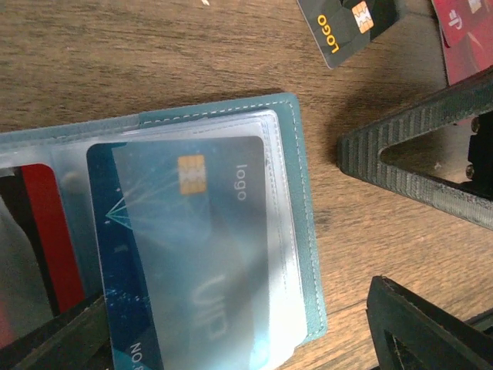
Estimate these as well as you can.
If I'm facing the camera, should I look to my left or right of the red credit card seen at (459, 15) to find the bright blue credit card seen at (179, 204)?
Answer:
right
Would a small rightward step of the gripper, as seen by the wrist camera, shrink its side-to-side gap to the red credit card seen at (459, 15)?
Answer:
yes
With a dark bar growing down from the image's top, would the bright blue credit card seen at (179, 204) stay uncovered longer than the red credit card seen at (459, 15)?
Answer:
yes
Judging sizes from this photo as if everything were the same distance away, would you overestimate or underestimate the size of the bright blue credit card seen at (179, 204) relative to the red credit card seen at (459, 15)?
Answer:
overestimate
